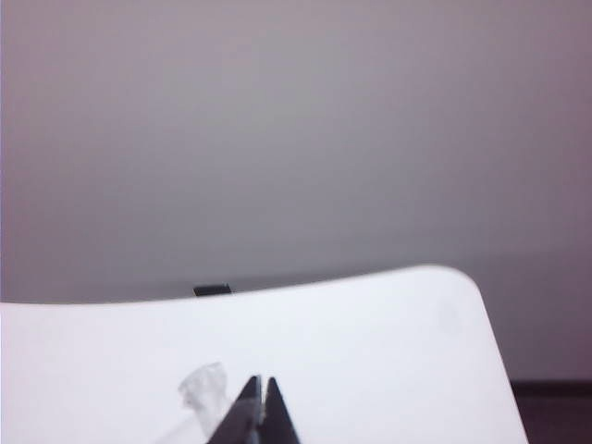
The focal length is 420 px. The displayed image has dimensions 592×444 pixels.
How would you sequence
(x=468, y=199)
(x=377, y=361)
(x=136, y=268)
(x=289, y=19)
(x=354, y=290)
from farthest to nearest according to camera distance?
(x=136, y=268) > (x=468, y=199) > (x=289, y=19) > (x=354, y=290) > (x=377, y=361)

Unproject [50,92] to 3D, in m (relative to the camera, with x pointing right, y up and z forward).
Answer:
(-0.426, 0.219, 0.717)

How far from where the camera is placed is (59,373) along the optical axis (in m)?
0.452

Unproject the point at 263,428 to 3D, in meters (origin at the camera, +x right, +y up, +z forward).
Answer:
(-0.007, -0.040, 0.082)

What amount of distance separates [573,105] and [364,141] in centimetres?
31.4

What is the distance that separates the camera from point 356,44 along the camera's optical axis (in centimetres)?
62.3

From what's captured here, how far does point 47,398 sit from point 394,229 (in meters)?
0.599

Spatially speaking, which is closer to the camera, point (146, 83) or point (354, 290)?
point (354, 290)

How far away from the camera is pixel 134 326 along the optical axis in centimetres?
49.4

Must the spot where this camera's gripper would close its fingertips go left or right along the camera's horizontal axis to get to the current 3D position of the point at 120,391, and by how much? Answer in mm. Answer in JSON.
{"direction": "left", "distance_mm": 168}

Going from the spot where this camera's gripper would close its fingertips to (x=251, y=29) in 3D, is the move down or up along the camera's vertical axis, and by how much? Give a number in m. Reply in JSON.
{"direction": "up", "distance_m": 0.321}

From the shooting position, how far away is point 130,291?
0.996 meters

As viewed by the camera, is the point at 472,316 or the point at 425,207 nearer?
the point at 472,316

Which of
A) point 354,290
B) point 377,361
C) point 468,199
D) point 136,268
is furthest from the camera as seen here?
point 136,268

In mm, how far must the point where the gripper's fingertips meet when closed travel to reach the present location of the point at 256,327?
363

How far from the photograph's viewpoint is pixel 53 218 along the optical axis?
88.1 centimetres

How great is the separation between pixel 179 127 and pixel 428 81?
0.416 metres

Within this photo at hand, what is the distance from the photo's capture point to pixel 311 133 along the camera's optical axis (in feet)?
2.330

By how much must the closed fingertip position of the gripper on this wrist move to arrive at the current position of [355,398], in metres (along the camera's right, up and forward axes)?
(0.054, -0.111, 0.257)

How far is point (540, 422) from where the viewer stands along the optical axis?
1.053 meters

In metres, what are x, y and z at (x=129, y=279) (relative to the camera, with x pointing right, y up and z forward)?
(-0.396, -0.136, 0.970)

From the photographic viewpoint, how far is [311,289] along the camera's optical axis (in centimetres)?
48.2

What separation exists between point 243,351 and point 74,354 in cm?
20.2

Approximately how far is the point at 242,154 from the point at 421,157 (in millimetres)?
309

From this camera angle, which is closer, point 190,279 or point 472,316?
point 472,316

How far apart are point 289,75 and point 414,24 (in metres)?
0.196

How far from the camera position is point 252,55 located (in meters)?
0.646
